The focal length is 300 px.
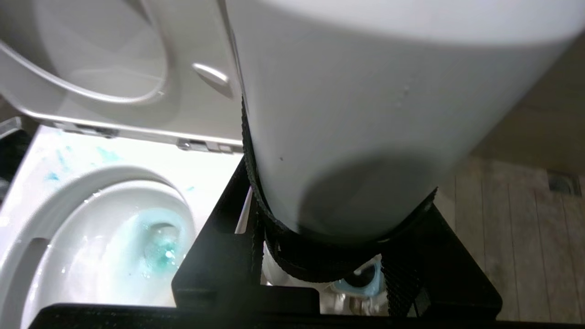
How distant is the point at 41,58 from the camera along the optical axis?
1.281 ft

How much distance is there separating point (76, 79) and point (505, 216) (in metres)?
1.127

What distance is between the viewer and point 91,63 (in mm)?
396

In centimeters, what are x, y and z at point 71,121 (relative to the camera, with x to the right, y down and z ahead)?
(-37.2, -7.2, 48.6)

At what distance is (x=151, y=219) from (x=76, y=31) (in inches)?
15.14

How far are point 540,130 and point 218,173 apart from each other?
0.919 metres

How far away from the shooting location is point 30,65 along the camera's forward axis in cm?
37.8

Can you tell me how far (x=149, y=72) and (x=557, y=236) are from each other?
116.5cm

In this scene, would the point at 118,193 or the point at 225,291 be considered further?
the point at 118,193

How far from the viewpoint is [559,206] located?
3.055 ft

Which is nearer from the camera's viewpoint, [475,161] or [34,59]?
[34,59]

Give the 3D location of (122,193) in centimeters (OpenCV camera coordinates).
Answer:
(-32.9, 5.6, 56.0)

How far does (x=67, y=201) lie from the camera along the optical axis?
0.499m

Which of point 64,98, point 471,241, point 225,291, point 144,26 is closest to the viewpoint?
point 225,291

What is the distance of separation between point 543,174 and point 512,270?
37.4 cm

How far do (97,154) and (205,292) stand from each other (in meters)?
0.543

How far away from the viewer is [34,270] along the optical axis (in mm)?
482

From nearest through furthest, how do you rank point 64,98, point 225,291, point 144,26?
point 225,291 < point 144,26 < point 64,98

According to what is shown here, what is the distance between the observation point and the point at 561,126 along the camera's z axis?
0.821m

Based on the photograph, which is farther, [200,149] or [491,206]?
[491,206]

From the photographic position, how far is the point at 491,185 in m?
0.959

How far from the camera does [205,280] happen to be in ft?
0.231

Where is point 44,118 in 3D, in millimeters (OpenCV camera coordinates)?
(-418, -78, 486)
